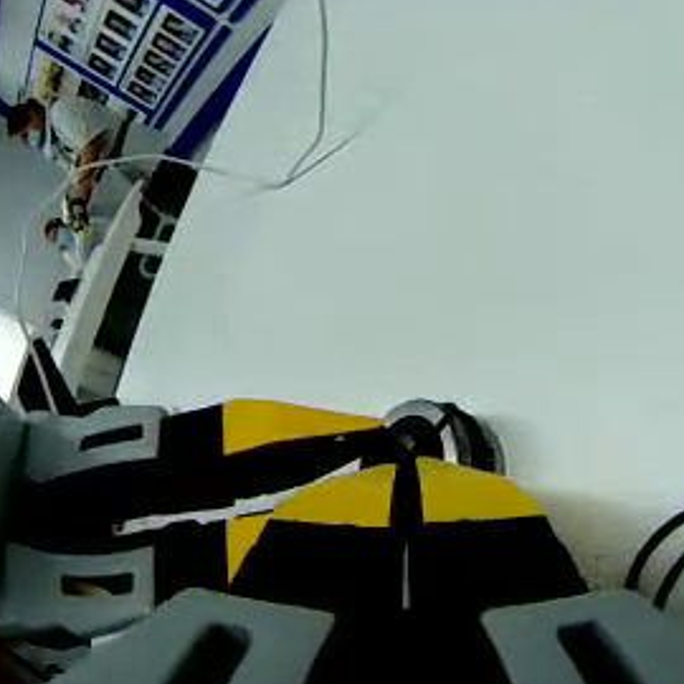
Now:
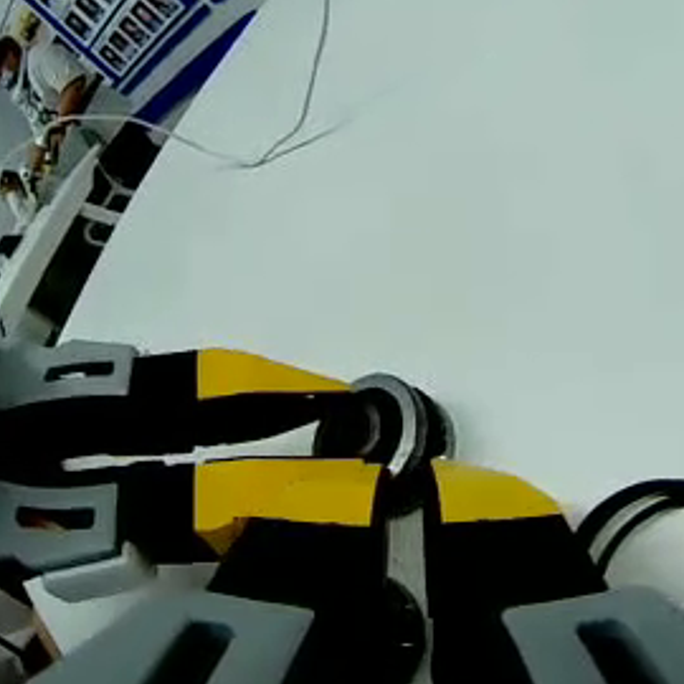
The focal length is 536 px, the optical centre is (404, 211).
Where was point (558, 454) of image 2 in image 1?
[609, 478]
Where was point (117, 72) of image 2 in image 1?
[149, 105]
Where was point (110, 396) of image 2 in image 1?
[140, 460]
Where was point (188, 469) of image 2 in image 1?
[220, 526]
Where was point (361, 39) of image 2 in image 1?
[370, 39]
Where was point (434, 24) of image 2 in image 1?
[439, 12]
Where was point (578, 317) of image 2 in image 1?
[620, 320]
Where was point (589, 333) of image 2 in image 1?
[632, 336]
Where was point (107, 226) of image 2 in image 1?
[157, 259]
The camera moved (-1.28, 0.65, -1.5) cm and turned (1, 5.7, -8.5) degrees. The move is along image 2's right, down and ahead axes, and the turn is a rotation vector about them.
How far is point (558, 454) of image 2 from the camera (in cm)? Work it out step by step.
Match in image 1: (609, 478)
Lens distortion: too large to triangulate
Estimated depth ~ 12.5 cm
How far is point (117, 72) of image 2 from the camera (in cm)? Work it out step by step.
Match in image 1: (149, 105)
Lens distortion: too large to triangulate
Estimated depth ~ 318.7 cm
